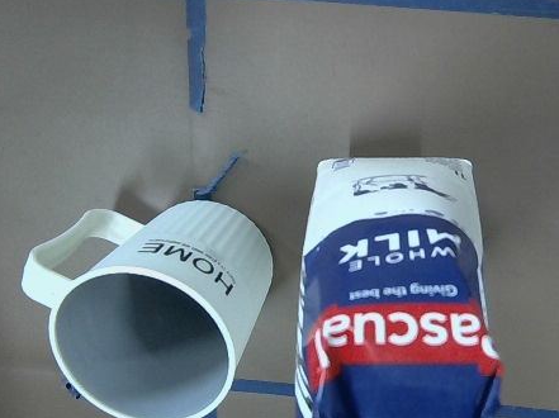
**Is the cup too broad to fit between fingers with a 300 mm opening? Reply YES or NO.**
NO

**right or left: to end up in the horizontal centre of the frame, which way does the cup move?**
right

